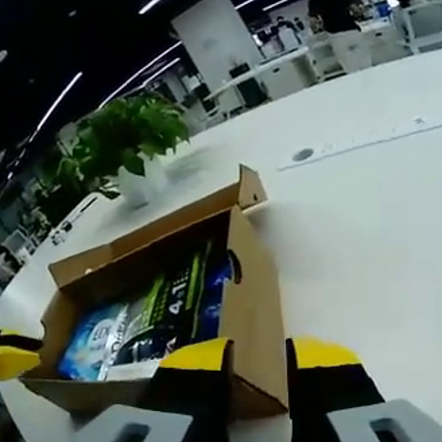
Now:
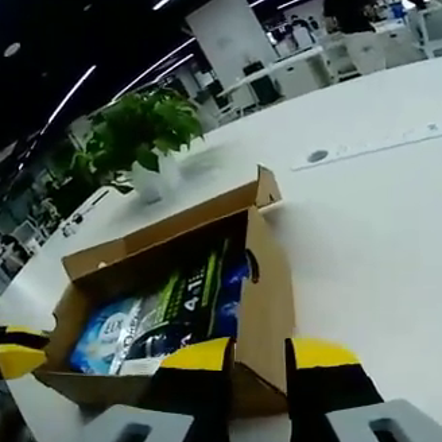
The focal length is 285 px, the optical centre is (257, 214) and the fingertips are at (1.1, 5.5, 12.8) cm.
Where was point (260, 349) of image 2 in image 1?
[249, 351]
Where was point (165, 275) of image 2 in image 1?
[150, 279]
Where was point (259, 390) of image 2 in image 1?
[247, 392]
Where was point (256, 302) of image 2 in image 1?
[241, 303]
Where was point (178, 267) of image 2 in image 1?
[163, 271]
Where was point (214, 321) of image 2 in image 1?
[198, 324]
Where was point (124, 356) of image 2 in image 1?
[112, 362]
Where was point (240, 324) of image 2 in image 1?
[222, 326]
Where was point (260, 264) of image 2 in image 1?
[243, 265]
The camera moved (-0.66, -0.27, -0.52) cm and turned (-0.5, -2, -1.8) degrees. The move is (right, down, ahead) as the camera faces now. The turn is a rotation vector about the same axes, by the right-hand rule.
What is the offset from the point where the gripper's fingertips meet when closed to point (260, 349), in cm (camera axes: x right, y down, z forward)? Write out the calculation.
Same point in image 1: (249, 351)
Lens distortion: too large to triangulate
Depth ≈ 15.7 cm
Right of the camera ≈ 0.2 cm
Down from the camera ≈ 8.1 cm
From the fingertips = (right, down, depth) − fingertips = (0.2, 8.1, 15.7) − (1.1, 5.5, 12.8) = (-0.9, 2.6, 2.9) cm
Between the fingers? no
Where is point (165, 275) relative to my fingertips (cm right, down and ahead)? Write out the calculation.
Same point in image 1: (150, 279)
Lens distortion: small
With the camera's turn undone = (150, 279) rotated by (0.5, 2, 1.8) degrees = (159, 272)
Shift in x = 159 − 165 = -6 px, too small to triangulate
Depth ≈ 30.4 cm
Right of the camera ≈ -10.4 cm
Down from the camera ≈ 6.9 cm
From the fingertips = (right, down, depth) − fingertips = (-10.4, 6.9, 30.4) − (1.1, 5.5, 12.8) = (-11.5, 1.4, 17.6) cm
Between the fingers? no
